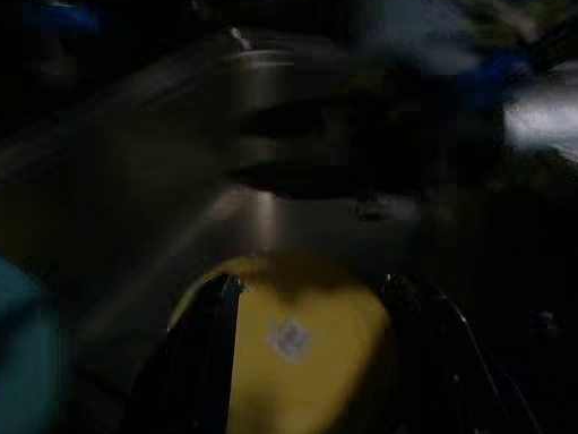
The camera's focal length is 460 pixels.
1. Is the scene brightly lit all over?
No, it isn't.
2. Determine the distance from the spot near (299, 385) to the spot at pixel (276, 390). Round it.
2 cm
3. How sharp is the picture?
Blurry and grainy.
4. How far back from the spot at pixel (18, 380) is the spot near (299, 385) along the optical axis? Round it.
20 cm
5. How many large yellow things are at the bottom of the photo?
There is one large yellow thing at the bottom.
